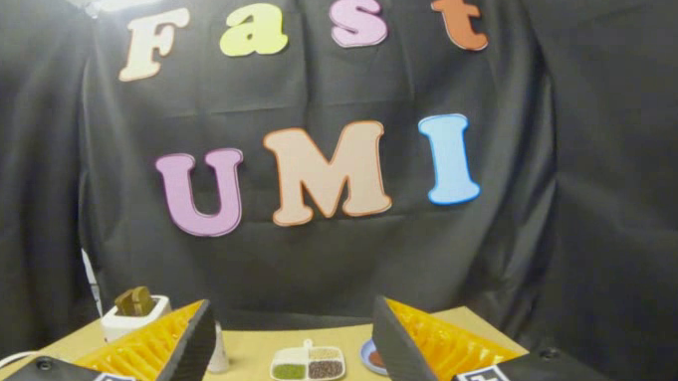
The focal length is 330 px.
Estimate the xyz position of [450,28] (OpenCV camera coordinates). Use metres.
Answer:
(0.438, -0.677, 1.024)

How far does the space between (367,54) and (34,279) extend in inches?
56.61

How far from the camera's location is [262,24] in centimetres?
100.2

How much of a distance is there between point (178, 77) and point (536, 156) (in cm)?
127.6

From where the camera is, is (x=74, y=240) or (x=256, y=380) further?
(x=74, y=240)

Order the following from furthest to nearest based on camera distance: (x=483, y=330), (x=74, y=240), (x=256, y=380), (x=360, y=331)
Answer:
1. (x=74, y=240)
2. (x=360, y=331)
3. (x=483, y=330)
4. (x=256, y=380)

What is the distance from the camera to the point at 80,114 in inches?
36.68

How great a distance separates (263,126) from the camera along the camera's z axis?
38.90 inches

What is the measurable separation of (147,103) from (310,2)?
0.73 metres

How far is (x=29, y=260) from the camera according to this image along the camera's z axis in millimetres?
669

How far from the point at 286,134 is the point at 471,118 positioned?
24.23 inches

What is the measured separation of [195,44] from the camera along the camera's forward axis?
982 millimetres

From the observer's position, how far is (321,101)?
3.279 ft

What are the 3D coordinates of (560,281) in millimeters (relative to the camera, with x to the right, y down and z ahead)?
(781, 363, 899)

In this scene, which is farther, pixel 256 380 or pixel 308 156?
pixel 308 156

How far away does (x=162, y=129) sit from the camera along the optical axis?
0.97 m

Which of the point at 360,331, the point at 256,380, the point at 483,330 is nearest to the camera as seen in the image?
the point at 256,380

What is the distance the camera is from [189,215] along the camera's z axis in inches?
38.34

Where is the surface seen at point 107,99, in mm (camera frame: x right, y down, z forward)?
(-835, -378, 927)

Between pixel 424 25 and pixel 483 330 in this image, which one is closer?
pixel 483 330

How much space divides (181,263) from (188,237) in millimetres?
108

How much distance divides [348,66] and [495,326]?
1.11m

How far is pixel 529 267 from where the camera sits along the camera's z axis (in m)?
0.93
